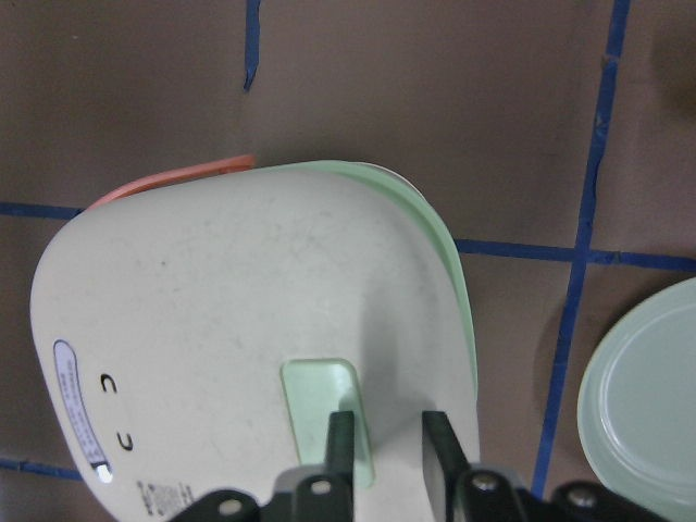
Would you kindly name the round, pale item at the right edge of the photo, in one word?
Plate
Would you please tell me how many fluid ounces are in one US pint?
16 fluid ounces
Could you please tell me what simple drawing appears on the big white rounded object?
Two small black curved lines
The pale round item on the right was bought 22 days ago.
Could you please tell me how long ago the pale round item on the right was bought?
22 days ago
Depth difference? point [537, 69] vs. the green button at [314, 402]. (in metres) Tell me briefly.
It's 0.157 meters deeper.
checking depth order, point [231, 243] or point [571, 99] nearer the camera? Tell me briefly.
Point [231, 243] is closer.
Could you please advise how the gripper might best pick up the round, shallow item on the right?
Gently, by its rim
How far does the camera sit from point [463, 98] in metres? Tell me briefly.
0.347 meters.
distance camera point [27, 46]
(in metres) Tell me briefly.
Roughly 0.374 meters.
